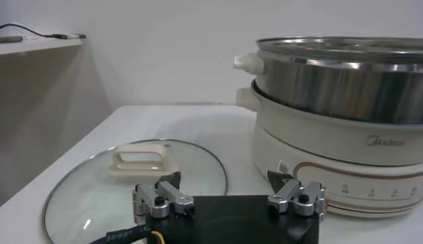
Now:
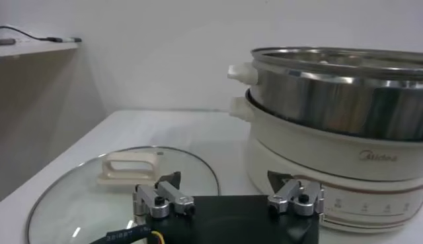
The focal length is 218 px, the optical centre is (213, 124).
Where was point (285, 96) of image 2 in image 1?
[291, 84]
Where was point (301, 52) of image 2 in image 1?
[307, 41]
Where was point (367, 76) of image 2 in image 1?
[374, 61]
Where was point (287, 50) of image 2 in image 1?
[292, 40]
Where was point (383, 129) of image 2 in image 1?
[391, 113]
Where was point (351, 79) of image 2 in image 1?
[357, 65]
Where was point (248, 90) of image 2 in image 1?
[254, 80]
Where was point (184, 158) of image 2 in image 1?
[191, 149]
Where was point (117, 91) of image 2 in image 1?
[122, 86]
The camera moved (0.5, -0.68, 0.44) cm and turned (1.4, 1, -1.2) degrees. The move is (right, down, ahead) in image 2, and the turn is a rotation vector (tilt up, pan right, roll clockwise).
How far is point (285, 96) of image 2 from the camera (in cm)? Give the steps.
In image 1: (291, 84)
Lens distortion: small
Without the rotation = (291, 84) rotated by (-1.4, -1, 1.2) degrees = (287, 91)
Disparity in y = 91 − 96 = -5 px, too small to triangulate
Depth ≈ 27.0 cm
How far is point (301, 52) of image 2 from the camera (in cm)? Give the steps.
In image 1: (307, 41)
Lens distortion: small
Without the rotation = (307, 41) rotated by (-1.4, -1, 1.2) degrees = (303, 50)
Disparity in x = 303 − 301 = 2 px, too small to triangulate
Depth ≈ 44.7 cm
